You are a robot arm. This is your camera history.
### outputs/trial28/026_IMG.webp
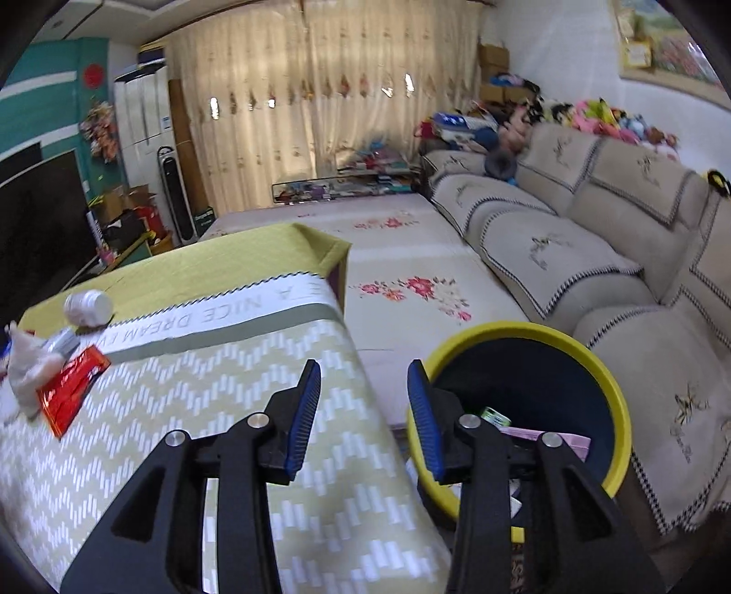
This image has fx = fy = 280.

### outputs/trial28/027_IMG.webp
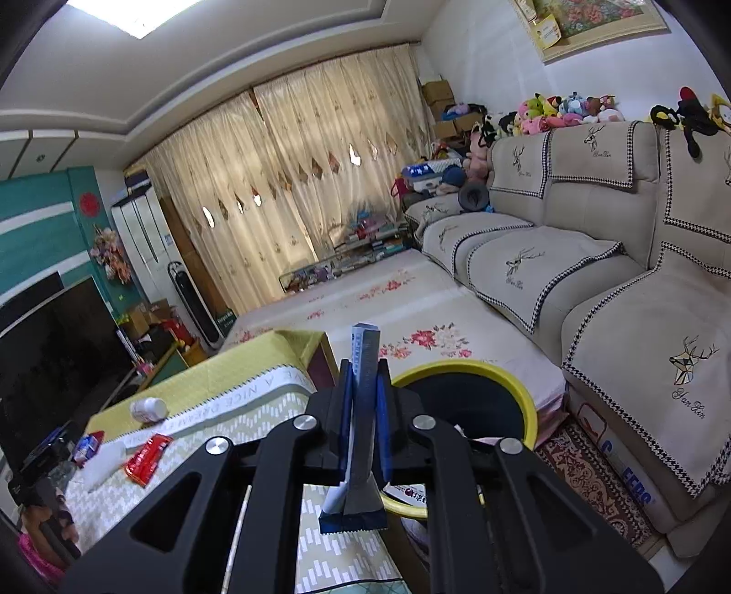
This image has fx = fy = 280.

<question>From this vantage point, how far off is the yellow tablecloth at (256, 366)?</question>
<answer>0.46 meters</answer>
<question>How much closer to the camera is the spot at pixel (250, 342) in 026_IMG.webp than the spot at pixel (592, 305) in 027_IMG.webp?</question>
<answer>0.39 meters</answer>
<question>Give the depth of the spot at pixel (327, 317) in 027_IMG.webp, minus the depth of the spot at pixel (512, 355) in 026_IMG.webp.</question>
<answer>1.57 meters</answer>
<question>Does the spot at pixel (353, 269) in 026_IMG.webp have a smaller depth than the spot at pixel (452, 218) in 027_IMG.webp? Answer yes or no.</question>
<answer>Yes</answer>
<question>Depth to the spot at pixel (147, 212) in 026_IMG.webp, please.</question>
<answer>1.70 meters</answer>
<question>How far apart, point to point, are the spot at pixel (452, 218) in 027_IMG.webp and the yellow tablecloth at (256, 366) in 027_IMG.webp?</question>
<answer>1.67 meters</answer>
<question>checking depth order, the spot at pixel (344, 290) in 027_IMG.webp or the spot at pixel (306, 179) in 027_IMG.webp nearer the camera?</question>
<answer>The spot at pixel (344, 290) in 027_IMG.webp</answer>
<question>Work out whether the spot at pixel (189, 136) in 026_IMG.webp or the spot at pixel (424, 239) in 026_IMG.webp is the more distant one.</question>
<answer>The spot at pixel (189, 136) in 026_IMG.webp</answer>
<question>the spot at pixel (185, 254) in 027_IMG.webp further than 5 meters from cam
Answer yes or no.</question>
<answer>No</answer>
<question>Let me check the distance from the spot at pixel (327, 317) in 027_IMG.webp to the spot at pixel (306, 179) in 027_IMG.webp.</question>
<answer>1.57 meters</answer>
